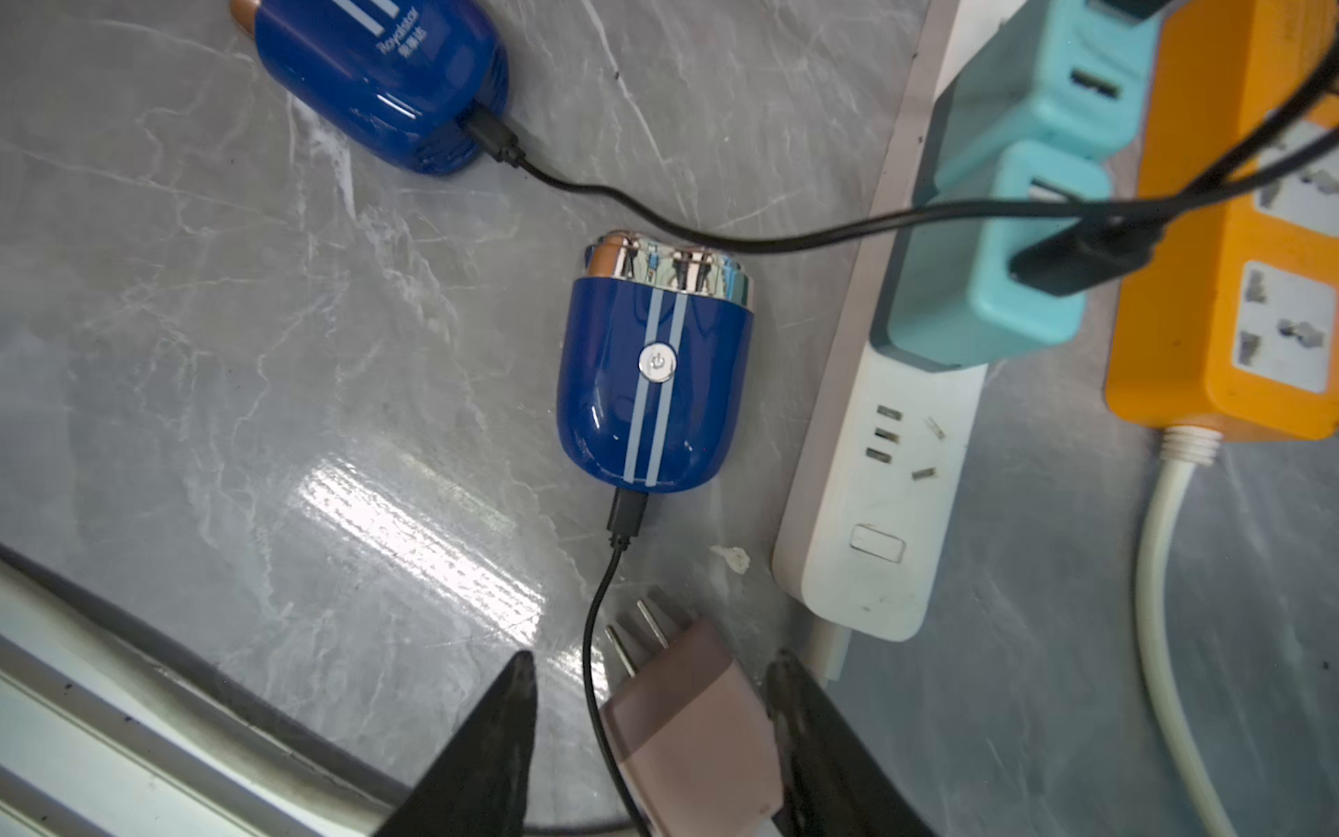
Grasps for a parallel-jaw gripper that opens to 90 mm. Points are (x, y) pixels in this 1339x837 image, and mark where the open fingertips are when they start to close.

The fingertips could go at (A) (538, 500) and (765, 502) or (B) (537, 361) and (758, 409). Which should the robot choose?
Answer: B

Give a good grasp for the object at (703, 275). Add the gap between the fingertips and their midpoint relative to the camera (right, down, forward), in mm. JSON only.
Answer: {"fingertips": [[527, 365], [775, 386]], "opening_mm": 83, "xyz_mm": [0, -10, 155]}

